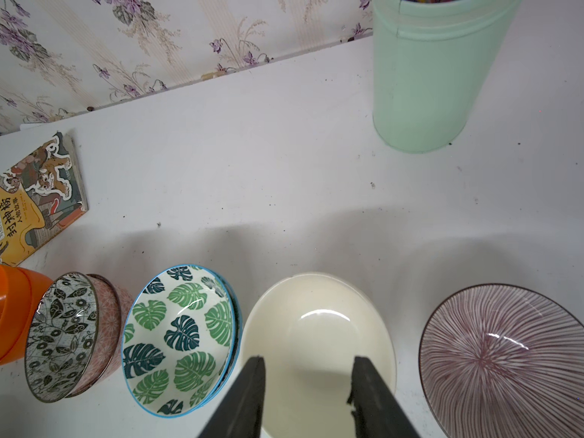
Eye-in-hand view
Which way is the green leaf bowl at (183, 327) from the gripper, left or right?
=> left
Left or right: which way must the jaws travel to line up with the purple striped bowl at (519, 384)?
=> right
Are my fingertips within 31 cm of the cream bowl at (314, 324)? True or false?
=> true
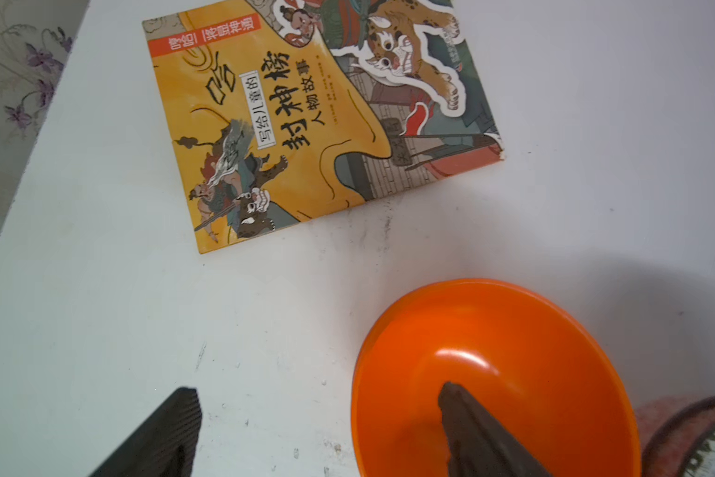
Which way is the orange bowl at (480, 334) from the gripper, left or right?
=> right
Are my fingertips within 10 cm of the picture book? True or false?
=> false
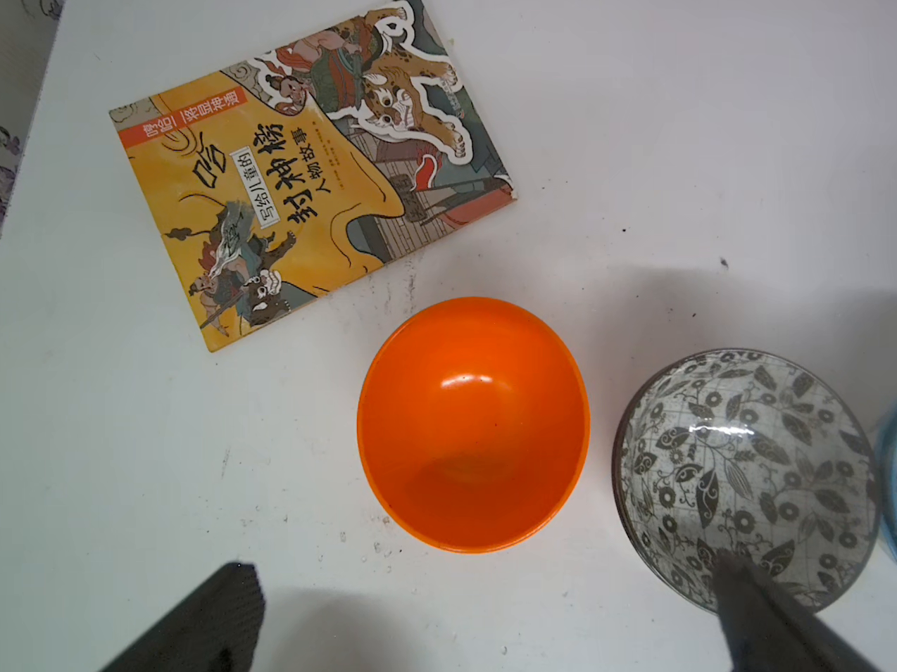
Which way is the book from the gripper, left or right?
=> left
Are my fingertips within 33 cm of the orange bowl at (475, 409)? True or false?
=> true
